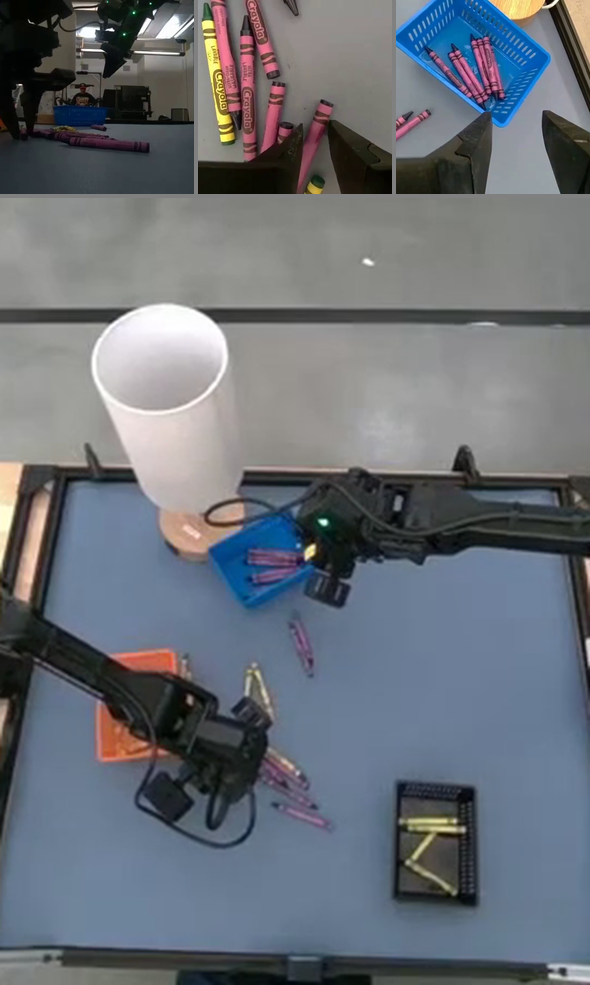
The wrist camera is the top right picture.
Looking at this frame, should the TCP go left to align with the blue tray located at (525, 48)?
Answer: no
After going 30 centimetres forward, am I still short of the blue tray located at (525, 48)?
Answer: no
